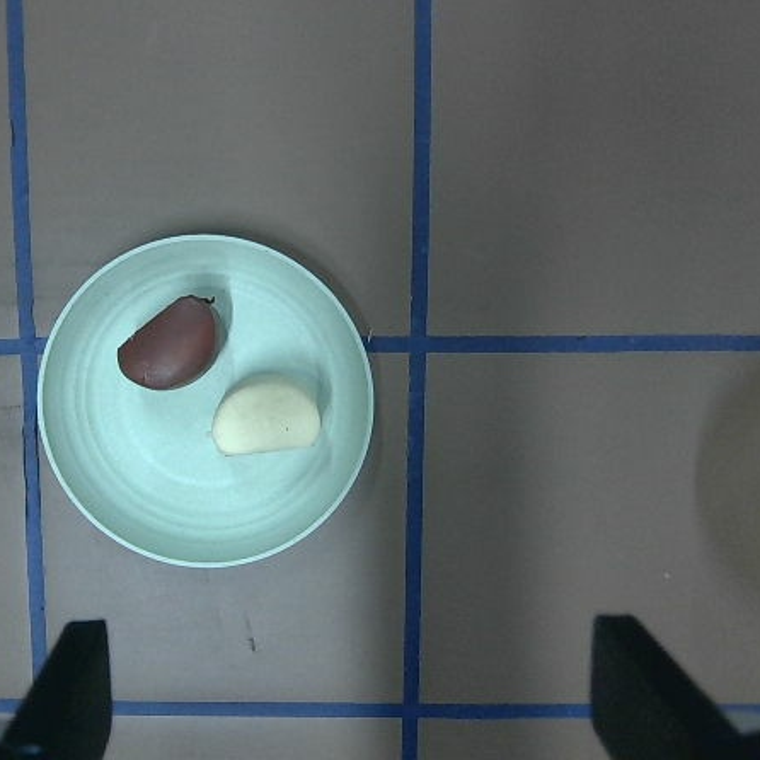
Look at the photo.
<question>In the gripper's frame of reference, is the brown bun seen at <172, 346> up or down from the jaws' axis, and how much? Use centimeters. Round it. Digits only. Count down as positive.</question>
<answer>-3</answer>
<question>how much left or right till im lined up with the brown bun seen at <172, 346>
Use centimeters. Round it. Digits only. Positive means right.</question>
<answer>-8</answer>
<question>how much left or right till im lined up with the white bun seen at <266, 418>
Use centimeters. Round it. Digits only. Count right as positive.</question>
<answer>-2</answer>
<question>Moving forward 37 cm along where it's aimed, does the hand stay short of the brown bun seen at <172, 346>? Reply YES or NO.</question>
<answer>NO</answer>
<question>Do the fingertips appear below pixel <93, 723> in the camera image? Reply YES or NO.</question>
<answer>NO</answer>
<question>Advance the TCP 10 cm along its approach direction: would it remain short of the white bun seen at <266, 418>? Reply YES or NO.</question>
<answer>YES</answer>
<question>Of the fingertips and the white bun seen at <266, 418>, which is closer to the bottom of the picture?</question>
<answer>the fingertips</answer>
